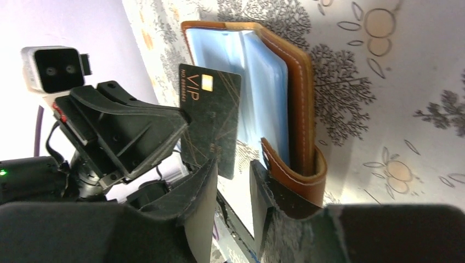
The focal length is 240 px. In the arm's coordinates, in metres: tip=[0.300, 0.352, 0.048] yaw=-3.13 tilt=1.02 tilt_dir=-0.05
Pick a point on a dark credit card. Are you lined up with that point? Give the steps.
Dark credit card: pixel (210, 118)
Going straight down, the gripper lands at: (285, 136)
Error right in the image ≈ -0.045 m
Error up in the image ≈ 0.000 m
Image right, in the arm's axes = (cos(yaw), sin(yaw)) = (cos(-3.13), sin(-3.13)) = (-1.000, -0.012)
Image up, in the arm's axes = (-sin(yaw), cos(yaw)) = (0.012, -1.000)
Move = error right · image right + error up · image up = -0.045 · (-1.000, -0.012) + 0.000 · (0.012, -1.000) = (0.045, 0.001) m
New position = tip + move = (0.300, 0.352) + (0.045, 0.001) = (0.345, 0.353) m
Distance to move = √(0.045² + 0.001²) = 0.045 m
Lined up (within 0.02 m)? 0.045 ≥ 0.02, so no
